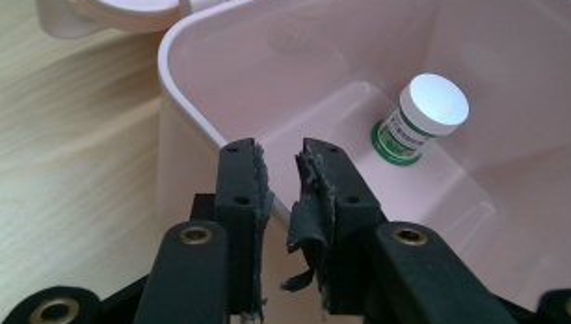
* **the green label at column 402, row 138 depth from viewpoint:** 27.7 centimetres
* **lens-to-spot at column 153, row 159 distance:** 24.2 centimetres
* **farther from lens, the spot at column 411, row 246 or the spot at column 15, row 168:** the spot at column 15, row 168
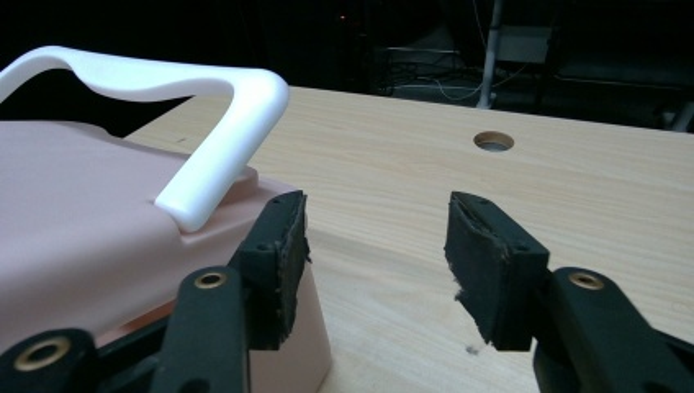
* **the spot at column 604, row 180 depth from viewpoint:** 38.2 centimetres
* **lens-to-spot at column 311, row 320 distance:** 21.5 centimetres
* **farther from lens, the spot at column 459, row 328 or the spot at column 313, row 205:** the spot at column 313, row 205
